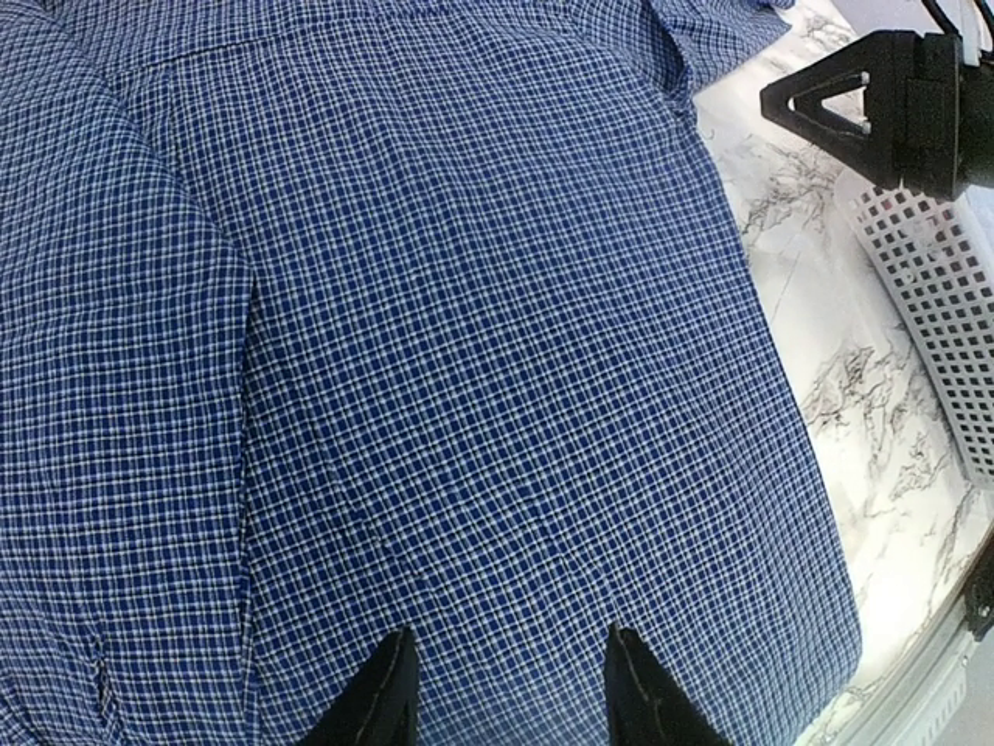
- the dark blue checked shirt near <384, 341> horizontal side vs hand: Left.
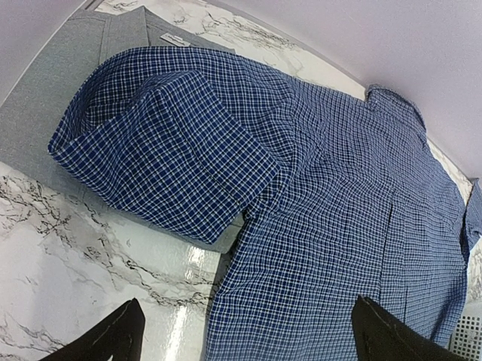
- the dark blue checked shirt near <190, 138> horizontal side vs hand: Left.
